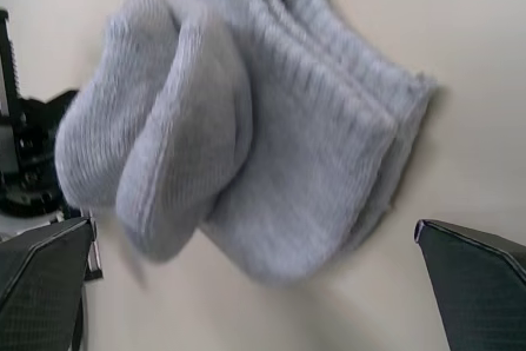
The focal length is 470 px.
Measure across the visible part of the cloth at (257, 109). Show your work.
Real size ≈ 7.0 cm
Edge pixels: (120, 218), (355, 33)
Size in pixels = √((355 - 120)² + (218 - 33)²) = 299 px
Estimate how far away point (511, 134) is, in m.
0.084
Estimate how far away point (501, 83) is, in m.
0.086
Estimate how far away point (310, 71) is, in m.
0.110
